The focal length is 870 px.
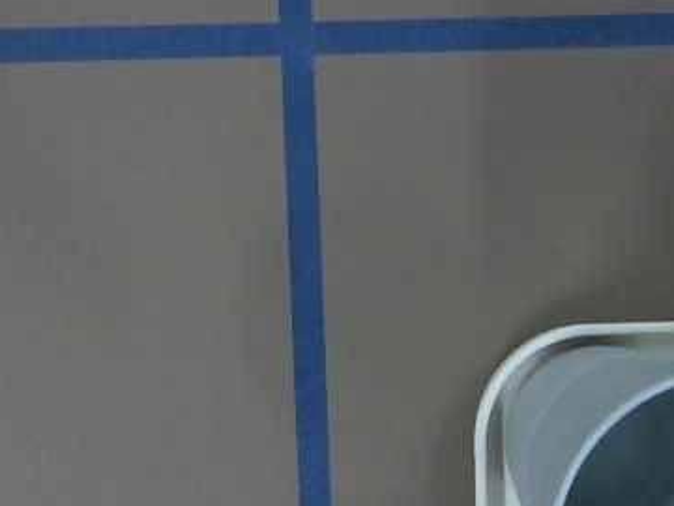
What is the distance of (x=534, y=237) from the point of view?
0.880ft

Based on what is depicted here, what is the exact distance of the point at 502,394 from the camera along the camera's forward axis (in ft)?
0.880

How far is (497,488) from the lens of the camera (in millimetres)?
270

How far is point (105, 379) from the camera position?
0.265 m

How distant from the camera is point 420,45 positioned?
263 millimetres

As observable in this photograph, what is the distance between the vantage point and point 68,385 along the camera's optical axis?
0.265 m

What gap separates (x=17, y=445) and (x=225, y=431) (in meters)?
0.062

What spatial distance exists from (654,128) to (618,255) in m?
0.041

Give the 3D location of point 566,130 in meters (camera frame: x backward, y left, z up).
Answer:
(-0.267, -0.071, 0.038)

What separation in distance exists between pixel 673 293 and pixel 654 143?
1.86 inches

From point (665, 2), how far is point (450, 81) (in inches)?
2.82

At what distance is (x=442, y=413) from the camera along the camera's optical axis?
27.1 centimetres

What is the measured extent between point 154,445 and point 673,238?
0.172m

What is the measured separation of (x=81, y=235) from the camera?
0.262 meters

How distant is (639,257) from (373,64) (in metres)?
0.102

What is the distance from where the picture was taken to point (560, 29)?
0.867 ft

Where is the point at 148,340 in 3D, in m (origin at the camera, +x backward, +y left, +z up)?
(-0.265, 0.057, -0.026)

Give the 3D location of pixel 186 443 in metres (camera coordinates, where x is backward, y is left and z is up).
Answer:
(-0.268, 0.046, -0.058)
